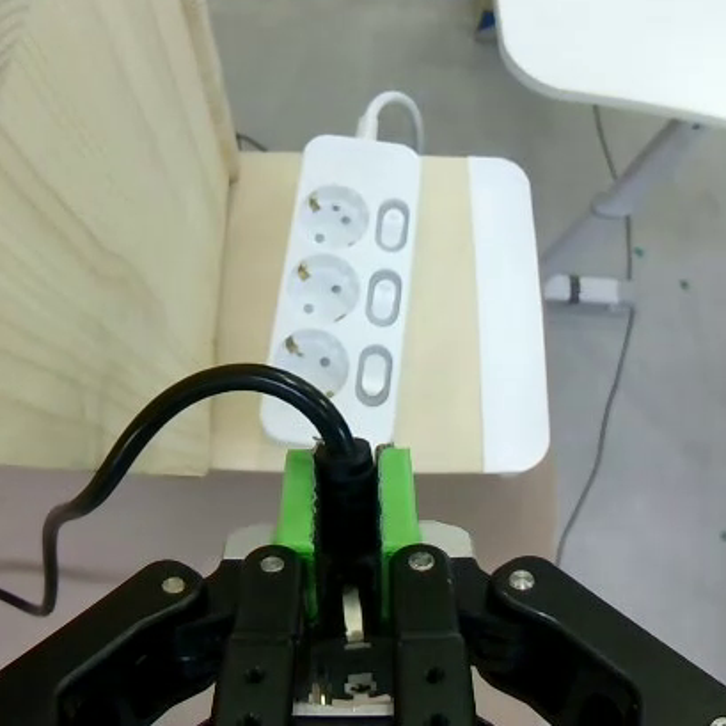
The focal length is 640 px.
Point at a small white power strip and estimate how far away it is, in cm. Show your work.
Pixel: (347, 268)
Edge pixels: (281, 281), (410, 296)
Apparent size = √((410 - 281)² + (296 - 281)²) = 130 px
Real size ≈ 7.0 cm
Depth = focal length · real size / apparent size = 640 · 7.0 / 130 = 34.5 cm
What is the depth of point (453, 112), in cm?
156.0
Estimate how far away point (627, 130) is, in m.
1.554
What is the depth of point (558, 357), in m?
1.344
